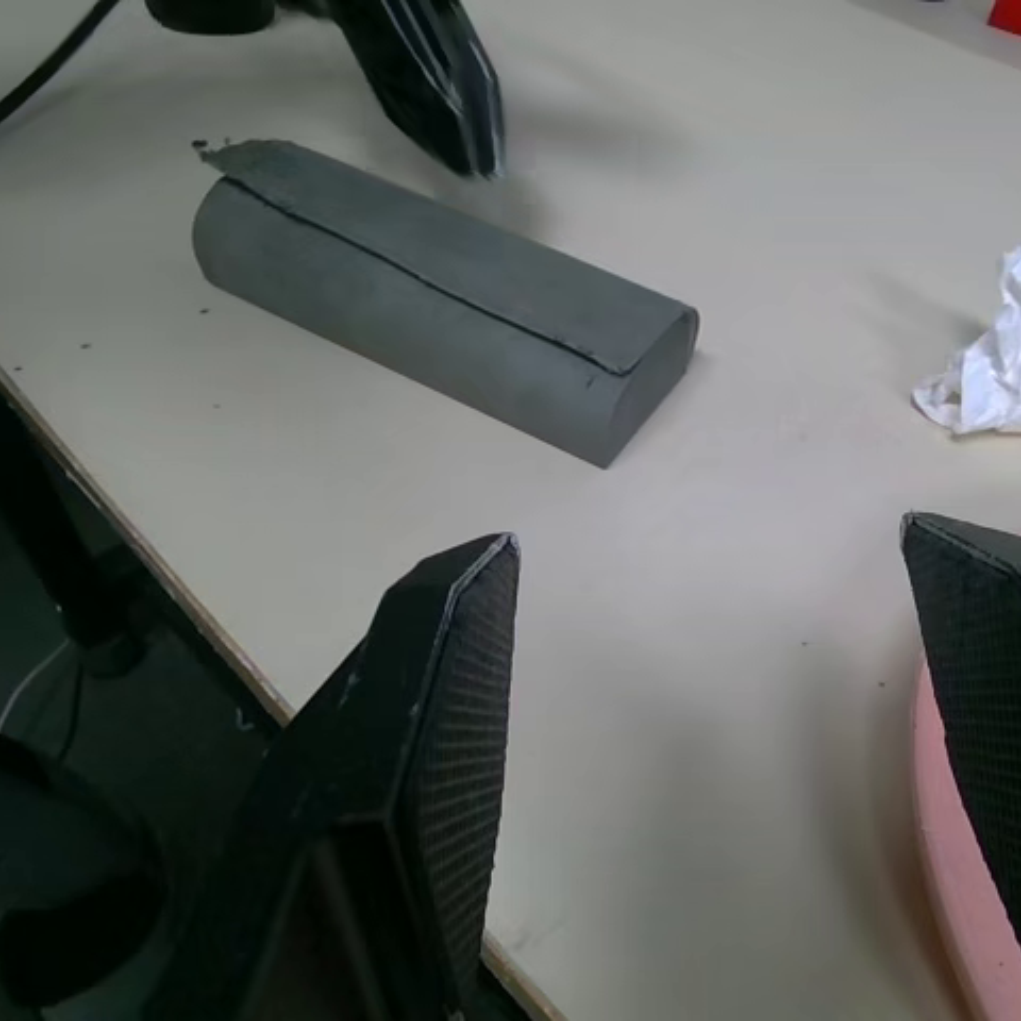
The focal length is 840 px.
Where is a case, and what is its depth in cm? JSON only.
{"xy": [437, 296], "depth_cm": 23.7}
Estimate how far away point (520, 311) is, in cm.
23.3
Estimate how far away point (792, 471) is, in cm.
25.2
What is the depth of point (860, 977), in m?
0.154
